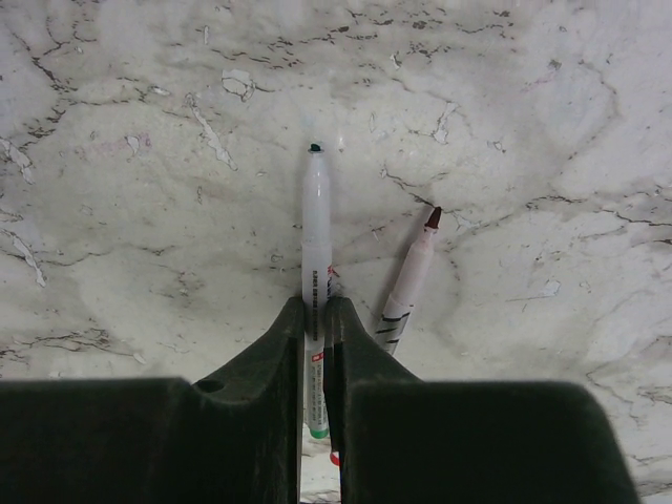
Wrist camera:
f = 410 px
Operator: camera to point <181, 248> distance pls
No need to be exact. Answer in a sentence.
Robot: Point <181, 248> appears at a camera distance of 0.14 m.
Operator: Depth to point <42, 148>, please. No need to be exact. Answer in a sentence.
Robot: The distance from the camera to point <42, 148> is 0.12 m.
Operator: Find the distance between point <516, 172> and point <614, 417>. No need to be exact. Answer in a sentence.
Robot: The direct distance between point <516, 172> and point <614, 417> works out to 0.15 m.
